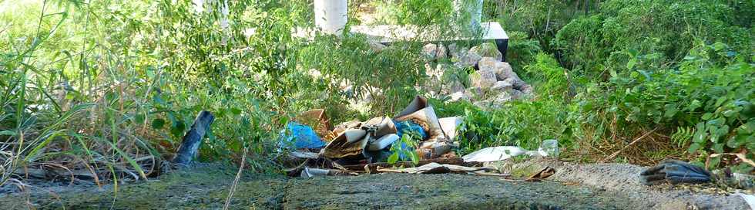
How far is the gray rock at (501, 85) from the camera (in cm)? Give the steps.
Edge pixels: (490, 87), (513, 84)
True size ≈ 29.6 cm
Size in the image = √((513 − 490)² + (87 − 84)²) = 23 px
Focal length ≈ 810 px
Depth = focal length × true size / size in the image = 810 × 29.6 / 23 = 1042.4 cm
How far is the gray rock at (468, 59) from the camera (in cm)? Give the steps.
Edge pixels: (458, 59), (481, 59)
True size ≈ 33.1 cm
Size in the image = 481 − 458 = 23 px
Depth = focal length × true size / size in the image = 810 × 33.1 / 23 = 1165.7 cm
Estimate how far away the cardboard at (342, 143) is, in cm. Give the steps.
Edge pixels: (322, 149), (367, 141)
True size ≈ 27.0 cm
Size in the image = √((367 − 322)² + (149 − 141)²) = 46 px
Depth = focal length × true size / size in the image = 810 × 27.0 / 46 = 475.4 cm
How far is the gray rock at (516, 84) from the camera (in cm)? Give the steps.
Edge pixels: (503, 79), (527, 85)
True size ≈ 32.9 cm
Size in the image = √((527 − 503)² + (85 − 79)²) = 25 px
Depth = focal length × true size / size in the image = 810 × 32.9 / 25 = 1066.0 cm
